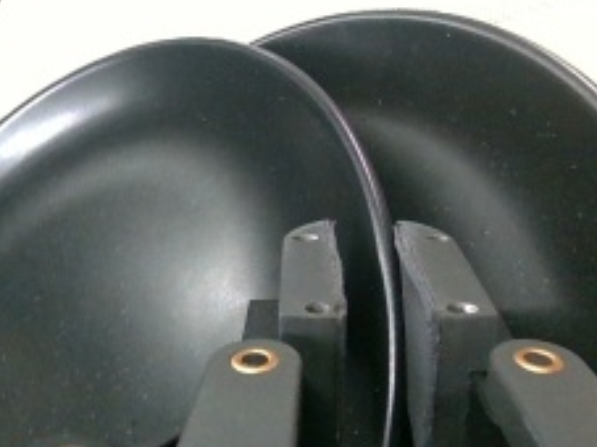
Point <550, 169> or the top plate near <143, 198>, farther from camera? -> the top plate near <143, 198>
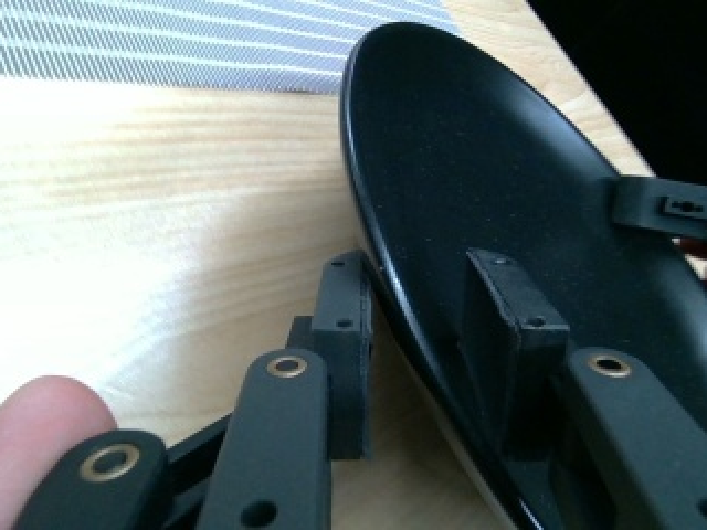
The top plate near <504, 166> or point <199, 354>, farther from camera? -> the top plate near <504, 166>
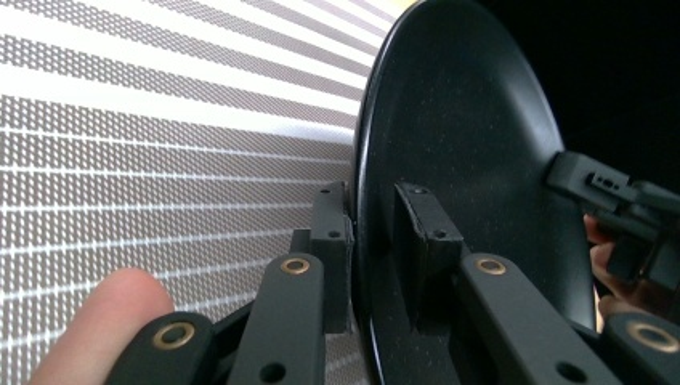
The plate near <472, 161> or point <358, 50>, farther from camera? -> point <358, 50>
